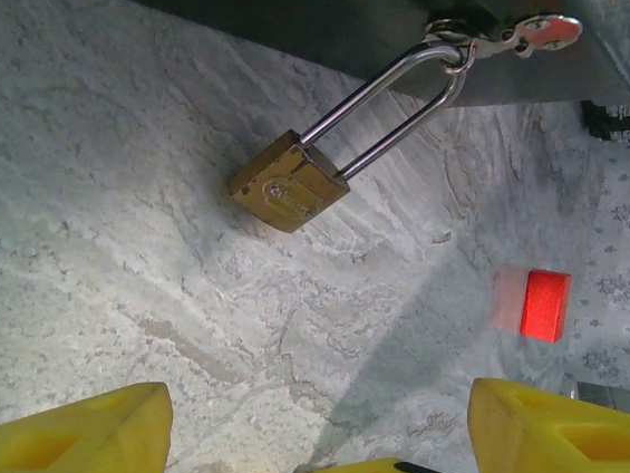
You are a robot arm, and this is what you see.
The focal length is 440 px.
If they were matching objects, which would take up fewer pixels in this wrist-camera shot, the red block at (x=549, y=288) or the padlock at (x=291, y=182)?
the red block
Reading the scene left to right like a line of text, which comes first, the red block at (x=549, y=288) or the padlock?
the padlock
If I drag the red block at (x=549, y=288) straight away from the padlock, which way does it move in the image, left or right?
right
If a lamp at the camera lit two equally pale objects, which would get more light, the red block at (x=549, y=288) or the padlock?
the padlock
